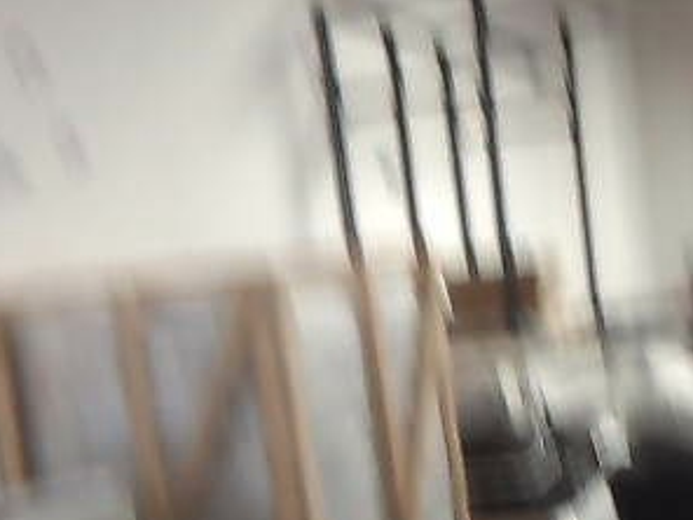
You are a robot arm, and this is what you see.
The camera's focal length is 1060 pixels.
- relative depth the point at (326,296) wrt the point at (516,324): -1.74 metres
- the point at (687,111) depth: 4.52 metres
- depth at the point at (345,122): 3.33 metres
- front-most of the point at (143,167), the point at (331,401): the point at (331,401)
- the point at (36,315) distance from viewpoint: 2.34 metres
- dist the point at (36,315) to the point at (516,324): 2.09 metres
